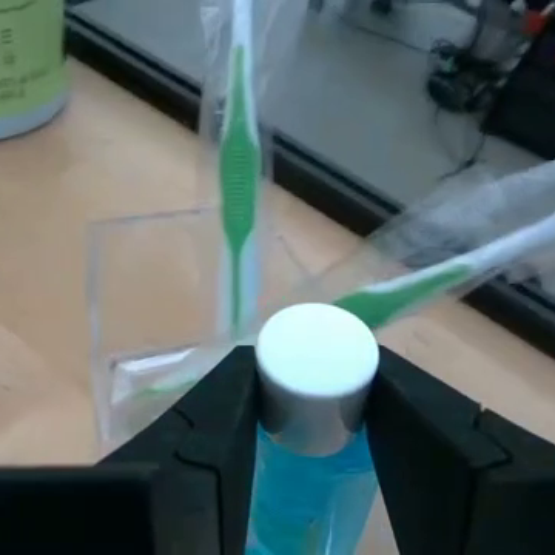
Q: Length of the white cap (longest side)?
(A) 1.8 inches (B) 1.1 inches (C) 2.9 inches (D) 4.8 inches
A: B
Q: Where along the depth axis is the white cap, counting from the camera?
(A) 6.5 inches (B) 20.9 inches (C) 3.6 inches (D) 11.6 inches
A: C
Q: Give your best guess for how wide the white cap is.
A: 0.8 inches.
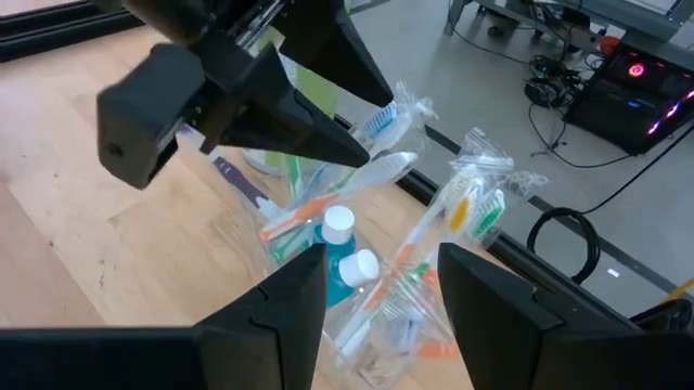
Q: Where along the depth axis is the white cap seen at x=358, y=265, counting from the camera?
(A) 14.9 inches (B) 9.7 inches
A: B
